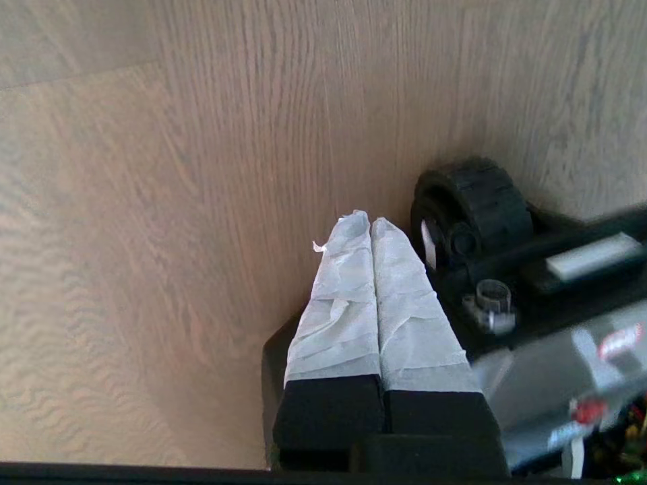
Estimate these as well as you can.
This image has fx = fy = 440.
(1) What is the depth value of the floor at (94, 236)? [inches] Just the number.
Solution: 15.0
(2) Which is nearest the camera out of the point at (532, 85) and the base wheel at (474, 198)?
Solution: base wheel at (474, 198)
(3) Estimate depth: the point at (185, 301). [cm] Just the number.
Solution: 44.6
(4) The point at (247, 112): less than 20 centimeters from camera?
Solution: No.
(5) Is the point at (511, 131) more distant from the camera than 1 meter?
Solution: No.
